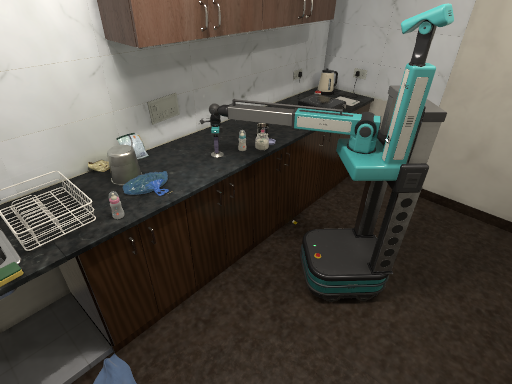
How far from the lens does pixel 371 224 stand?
2335 millimetres

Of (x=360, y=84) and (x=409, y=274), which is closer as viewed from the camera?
(x=409, y=274)

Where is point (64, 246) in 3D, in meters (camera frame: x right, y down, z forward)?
(-0.847, 0.241, 1.432)

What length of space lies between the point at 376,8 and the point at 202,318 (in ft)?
9.649

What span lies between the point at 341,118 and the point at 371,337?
136.5 centimetres

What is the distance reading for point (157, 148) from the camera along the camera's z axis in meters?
2.231

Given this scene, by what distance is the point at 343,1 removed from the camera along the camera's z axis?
119.85 inches

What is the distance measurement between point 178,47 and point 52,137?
93.7cm

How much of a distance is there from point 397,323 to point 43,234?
2.109 m

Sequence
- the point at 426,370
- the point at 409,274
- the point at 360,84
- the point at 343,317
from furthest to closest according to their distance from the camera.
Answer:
the point at 360,84
the point at 409,274
the point at 343,317
the point at 426,370

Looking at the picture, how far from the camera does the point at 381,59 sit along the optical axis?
3027 mm

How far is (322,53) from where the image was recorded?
3.331 meters

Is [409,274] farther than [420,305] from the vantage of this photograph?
Yes

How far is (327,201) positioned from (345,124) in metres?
1.575

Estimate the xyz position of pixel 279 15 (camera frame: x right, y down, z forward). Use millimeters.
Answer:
(158, -1190, 2183)

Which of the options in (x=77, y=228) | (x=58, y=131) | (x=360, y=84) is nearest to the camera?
(x=77, y=228)

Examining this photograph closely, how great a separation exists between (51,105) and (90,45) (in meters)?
0.374

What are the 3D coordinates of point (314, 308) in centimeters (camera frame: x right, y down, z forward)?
(39.7, 79.0, 219.5)

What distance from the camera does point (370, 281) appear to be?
2.132 metres

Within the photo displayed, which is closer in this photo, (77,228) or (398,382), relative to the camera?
(77,228)

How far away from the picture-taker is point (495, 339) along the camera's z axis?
2.032 metres

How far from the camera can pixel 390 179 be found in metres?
1.693

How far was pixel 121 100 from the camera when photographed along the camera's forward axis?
1.940m
